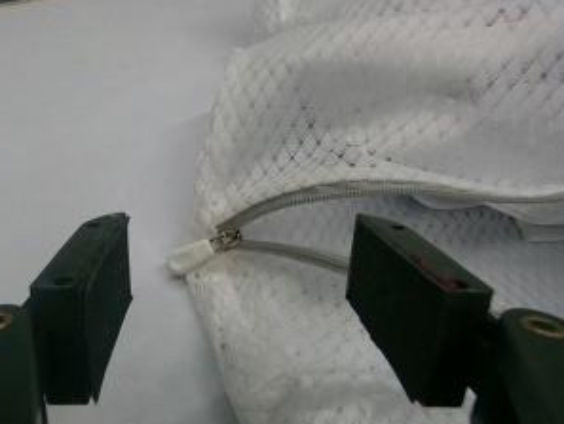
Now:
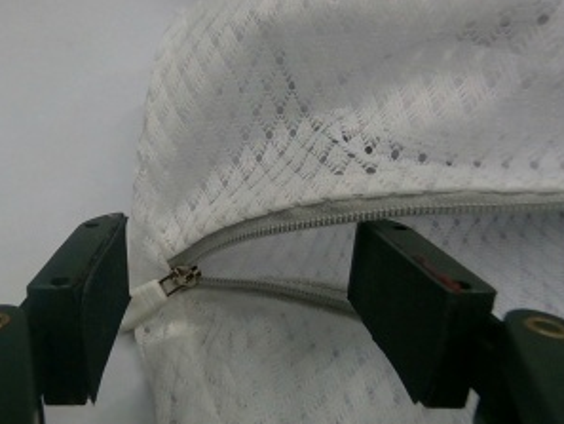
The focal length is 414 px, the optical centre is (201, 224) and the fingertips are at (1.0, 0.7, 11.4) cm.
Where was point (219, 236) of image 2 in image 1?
[261, 206]
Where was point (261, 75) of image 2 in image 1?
[300, 99]
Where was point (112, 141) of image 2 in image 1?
[165, 144]
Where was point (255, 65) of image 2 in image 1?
[297, 91]
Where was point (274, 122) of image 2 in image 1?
[305, 134]
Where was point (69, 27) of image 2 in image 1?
[126, 54]
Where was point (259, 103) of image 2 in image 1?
[296, 119]
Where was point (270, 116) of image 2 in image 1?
[303, 129]
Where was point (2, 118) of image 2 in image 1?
[69, 118]
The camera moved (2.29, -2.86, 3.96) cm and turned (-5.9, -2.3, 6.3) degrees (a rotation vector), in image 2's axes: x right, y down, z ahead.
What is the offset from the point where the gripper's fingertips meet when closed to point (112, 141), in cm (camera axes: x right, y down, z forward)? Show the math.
In image 1: (165, 144)
Lens distortion: small
With the camera's turn undone = (165, 144) rotated by (5.9, 2.3, -6.3) degrees = (170, 103)
Parallax in x = 170 − 112 = 58 px
Pixels from centre = 170 − 201 = -31 px
Depth = (focal length × move right − pixels from centre × move ahead) / parallax = (414 × 2.29 − (-31) × 3.96) / 58 = (948.06 − (-122.76)) / 58 = 1070.82 / 58 = 18.5 cm
Right of the camera = (x − centre x) × depth / focal length = (112 − 201) × 18.5 / 414 = -4.0 cm
Down from the camera = (y − centre y) × depth / focal length = (141 − 224) × 18.5 / 414 = -3.7 cm
From the fingertips = (right, down, depth) − fingertips = (-4.0, -3.7, 18.5) − (1.0, 0.7, 11.4) = (-5.0, -4.4, 7.1) cm
Between the fingers? no
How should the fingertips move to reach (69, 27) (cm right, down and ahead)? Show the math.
In image 1: (126, 54)
Lens distortion: small
With the camera's turn undone = (126, 54) rotated by (5.9, 2.3, -6.3) degrees = (119, 12)
Parallax in x = 119 − 69 = 50 px
Pixels from centre = 119 − 201 = -82 px
Depth = (focal length × move right − pixels from centre × move ahead) / parallax = (414 × 2.29 − (-82) × 3.96) / 50 = (948.06 − (-324.72)) / 50 = 1272.78 / 50 = 25.5 cm
Right of the camera ≈ -8.2 cm
Down from the camera ≈ -12.2 cm
From the fingertips = (right, down, depth) − fingertips = (-8.2, -12.2, 25.5) − (1.0, 0.7, 11.4) = (-9.2, -12.9, 14.1) cm
Between the fingers? no
